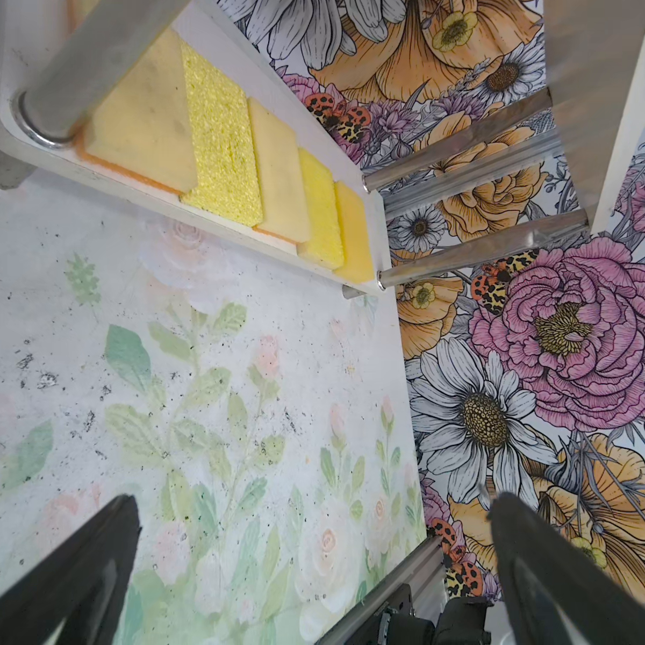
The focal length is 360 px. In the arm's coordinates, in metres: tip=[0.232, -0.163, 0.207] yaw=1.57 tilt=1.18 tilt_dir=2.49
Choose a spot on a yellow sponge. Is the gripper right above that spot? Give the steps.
Yellow sponge: pixel (324, 247)
Spot straight below the gripper: (15, 486)
Gap right in the picture ≈ 0.201 m
Gap up in the picture ≈ 0.214 m
Picture right, in the arm's axes = (cos(yaw), sin(yaw)) = (cos(1.57), sin(1.57)) = (0.001, 1.000)
Picture up, in the arm's axes = (-sin(yaw), cos(yaw)) = (-1.000, 0.001)
Move = gap right × picture right + gap up × picture up = 0.201 × (0.001, 1.000) + 0.214 × (-1.000, 0.001) = (-0.214, 0.201) m
New position = tip + move = (0.232, -0.163) + (-0.214, 0.201) = (0.018, 0.038) m
Length of the move = √((-0.214)² + 0.201²) = 0.294 m
Lined up (within 0.02 m)? 0.294 ≥ 0.02, so no
